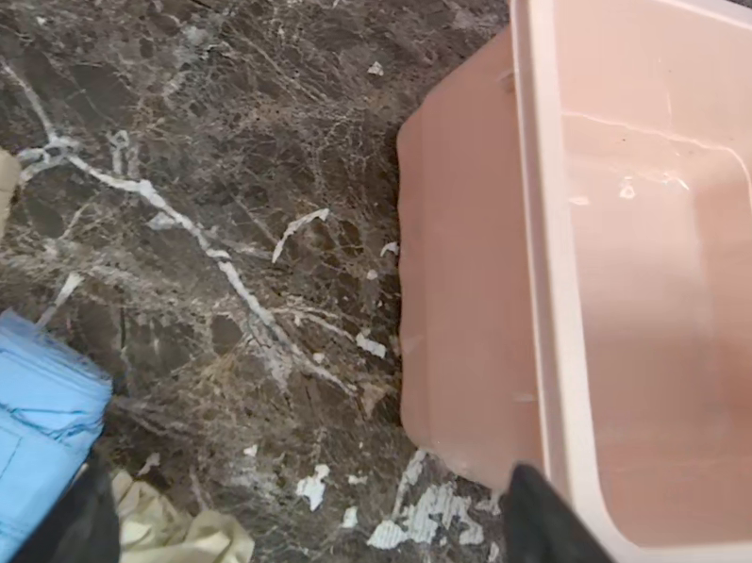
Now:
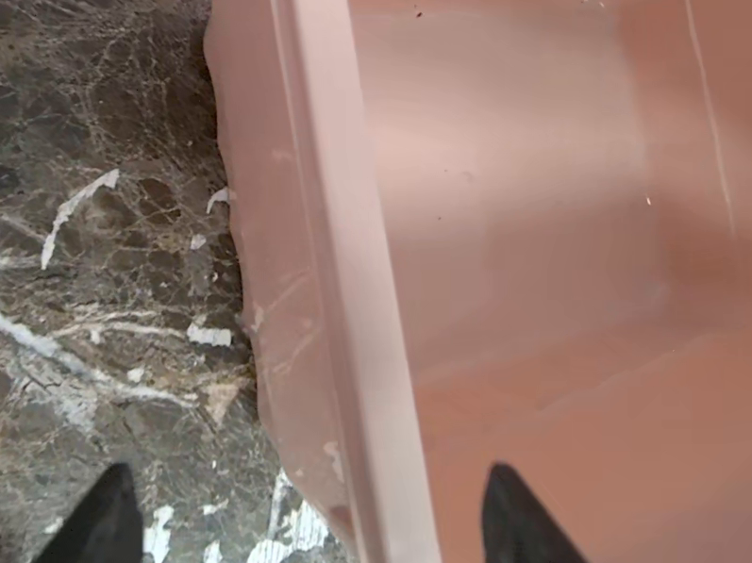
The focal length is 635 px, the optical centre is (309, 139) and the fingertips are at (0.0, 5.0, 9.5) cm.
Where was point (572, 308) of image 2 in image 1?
[644, 411]
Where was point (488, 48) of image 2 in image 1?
[591, 190]
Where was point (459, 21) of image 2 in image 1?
[577, 162]
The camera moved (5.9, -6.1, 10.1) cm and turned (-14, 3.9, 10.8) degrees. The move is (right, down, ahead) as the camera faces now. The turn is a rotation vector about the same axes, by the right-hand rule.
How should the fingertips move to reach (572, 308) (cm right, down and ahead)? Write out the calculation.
Same point in image 1: (644, 411)
Lens distortion: small, but non-square pixels can throw off triangulation
Estimated depth ≈ 31.9 cm
Right of the camera ≈ 13.2 cm
Down from the camera ≈ 8.0 cm
Offset = (right, down, depth) - fingertips = (13.2, 8.0, 31.9) - (0.0, 5.0, 9.5) = (13.2, 3.0, 22.4) cm
Would the fingertips close on that exact spot? no
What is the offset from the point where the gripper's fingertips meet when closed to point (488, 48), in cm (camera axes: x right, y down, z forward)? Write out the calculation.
Same point in image 1: (591, 190)
Lens distortion: small, but non-square pixels can throw off triangulation
Estimated depth ≈ 32.0 cm
Right of the camera ≈ 9.0 cm
Down from the camera ≈ -4.3 cm
Offset = (right, down, depth) - fingertips = (9.0, -4.3, 32.0) - (0.0, 5.0, 9.5) = (9.0, -9.3, 22.5) cm
Would the fingertips close on that exact spot? no
